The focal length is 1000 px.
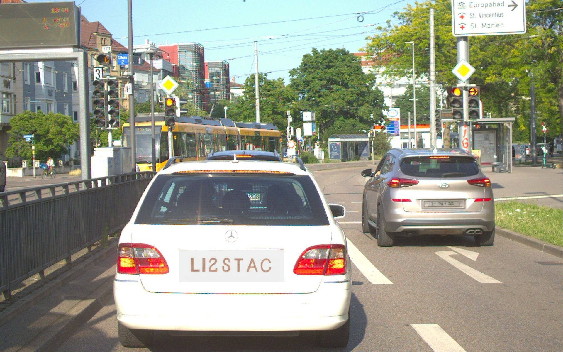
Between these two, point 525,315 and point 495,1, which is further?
point 495,1

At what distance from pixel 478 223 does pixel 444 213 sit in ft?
1.79

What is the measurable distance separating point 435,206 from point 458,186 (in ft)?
1.69

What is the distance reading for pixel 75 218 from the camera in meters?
11.8

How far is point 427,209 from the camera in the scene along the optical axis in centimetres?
1585

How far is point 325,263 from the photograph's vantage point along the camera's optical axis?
690 centimetres

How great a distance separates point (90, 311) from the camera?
29.8 feet

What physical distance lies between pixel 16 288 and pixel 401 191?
26.9ft

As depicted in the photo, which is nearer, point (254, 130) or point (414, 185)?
point (414, 185)

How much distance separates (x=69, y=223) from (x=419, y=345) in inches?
196

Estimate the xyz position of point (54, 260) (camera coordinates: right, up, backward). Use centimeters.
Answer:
(-239, -92, -1064)

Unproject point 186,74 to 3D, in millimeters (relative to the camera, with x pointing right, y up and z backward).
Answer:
(-2631, 2749, -28281)

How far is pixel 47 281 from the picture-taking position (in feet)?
33.5

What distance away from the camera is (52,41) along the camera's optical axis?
544 inches

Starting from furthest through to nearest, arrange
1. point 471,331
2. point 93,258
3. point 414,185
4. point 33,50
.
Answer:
point 414,185 > point 33,50 > point 93,258 > point 471,331

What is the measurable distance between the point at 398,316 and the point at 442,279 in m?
2.92

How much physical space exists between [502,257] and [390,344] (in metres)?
7.17

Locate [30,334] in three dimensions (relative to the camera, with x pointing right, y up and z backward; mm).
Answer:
(-1924, -1242, -7752)

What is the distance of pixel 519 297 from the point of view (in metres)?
10.9

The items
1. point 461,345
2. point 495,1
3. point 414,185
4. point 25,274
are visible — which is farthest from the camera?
point 495,1

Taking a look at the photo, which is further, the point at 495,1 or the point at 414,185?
the point at 495,1

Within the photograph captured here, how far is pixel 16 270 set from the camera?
906cm

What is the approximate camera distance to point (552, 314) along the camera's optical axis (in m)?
9.67
